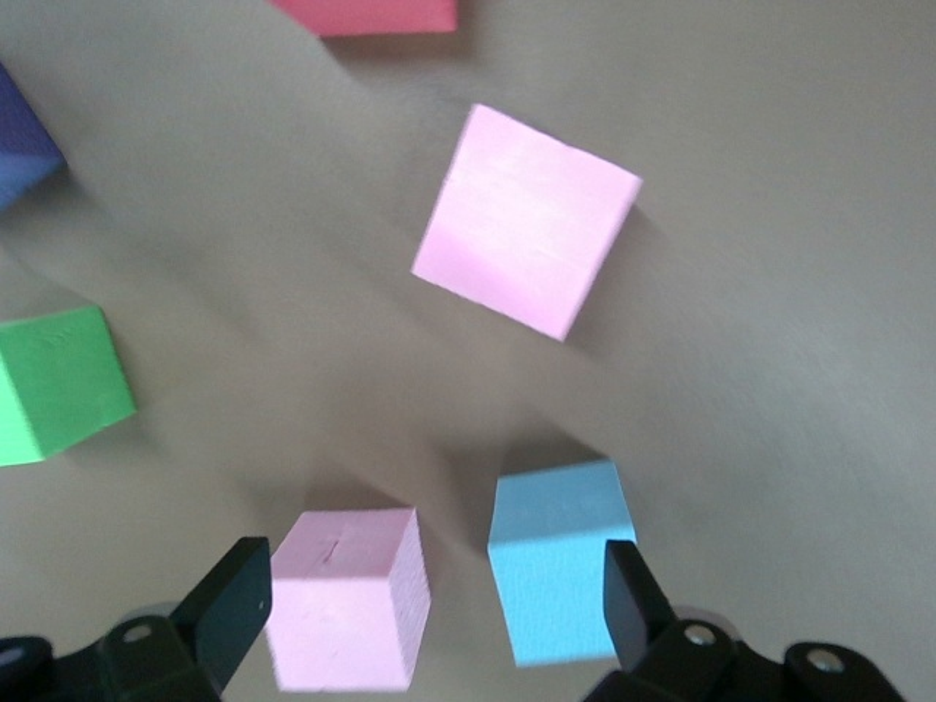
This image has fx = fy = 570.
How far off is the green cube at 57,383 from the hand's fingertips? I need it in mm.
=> 211 millimetres
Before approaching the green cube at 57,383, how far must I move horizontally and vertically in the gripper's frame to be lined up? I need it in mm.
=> left 182 millimetres; up 41 millimetres
